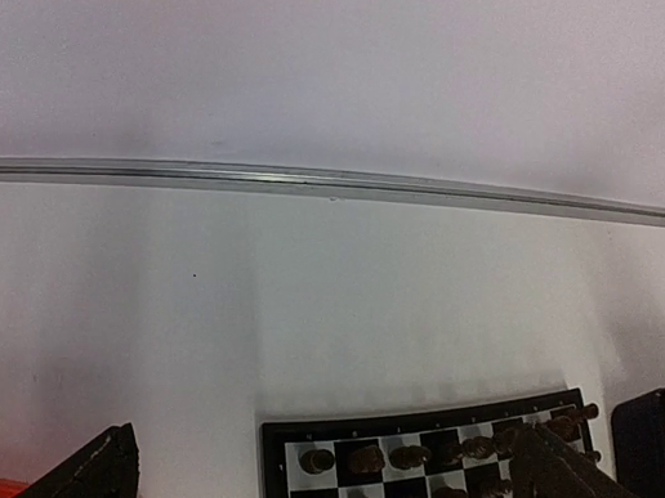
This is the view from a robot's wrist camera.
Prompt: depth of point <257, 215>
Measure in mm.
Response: 371mm, roughly.

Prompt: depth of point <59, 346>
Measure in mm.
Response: 269mm, roughly.

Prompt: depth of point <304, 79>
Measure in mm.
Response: 337mm, roughly.

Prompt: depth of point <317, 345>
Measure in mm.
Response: 324mm, roughly.

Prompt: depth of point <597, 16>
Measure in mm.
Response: 294mm, roughly.

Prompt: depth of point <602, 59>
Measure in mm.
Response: 336mm, roughly.

